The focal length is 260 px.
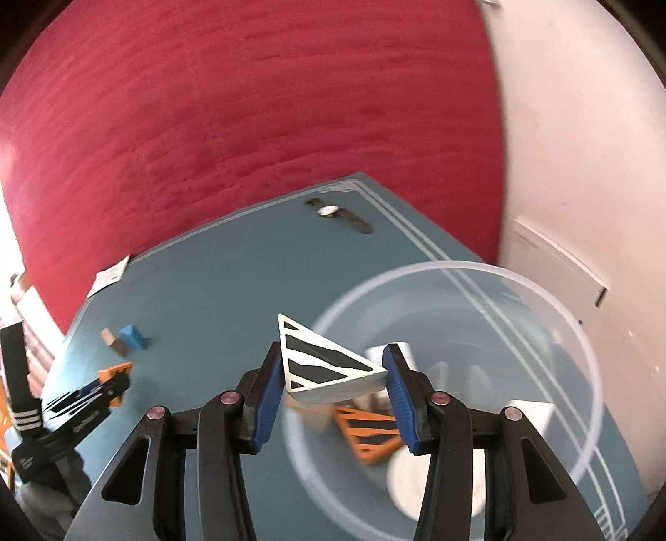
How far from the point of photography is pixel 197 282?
0.35 metres

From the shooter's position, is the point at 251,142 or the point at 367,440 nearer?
the point at 367,440

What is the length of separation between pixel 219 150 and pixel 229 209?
14.0 centimetres

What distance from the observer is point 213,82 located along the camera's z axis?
1.218ft

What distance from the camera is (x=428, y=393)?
0.08m

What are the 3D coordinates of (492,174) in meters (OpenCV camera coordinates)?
(0.484, -0.327, 0.626)

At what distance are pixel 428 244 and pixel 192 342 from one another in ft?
1.00

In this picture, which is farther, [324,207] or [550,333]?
[324,207]

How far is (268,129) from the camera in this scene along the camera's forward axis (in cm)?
46.6

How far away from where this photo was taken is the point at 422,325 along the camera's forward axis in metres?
0.21

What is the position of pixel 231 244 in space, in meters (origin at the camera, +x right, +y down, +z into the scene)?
(-0.178, -0.067, 0.421)

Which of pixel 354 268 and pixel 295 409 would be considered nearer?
pixel 295 409

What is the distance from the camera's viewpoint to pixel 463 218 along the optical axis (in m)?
0.69

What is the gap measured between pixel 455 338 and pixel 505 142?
0.76 metres

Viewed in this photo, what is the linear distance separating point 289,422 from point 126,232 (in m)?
0.65

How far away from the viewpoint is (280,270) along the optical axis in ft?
1.07

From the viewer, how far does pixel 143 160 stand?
1.372ft

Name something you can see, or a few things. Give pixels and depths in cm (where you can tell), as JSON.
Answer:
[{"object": "striped wedge", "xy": [323, 366], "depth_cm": 10.3}, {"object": "table", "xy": [233, 283], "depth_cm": 32.6}, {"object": "tub", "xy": [583, 346]}]
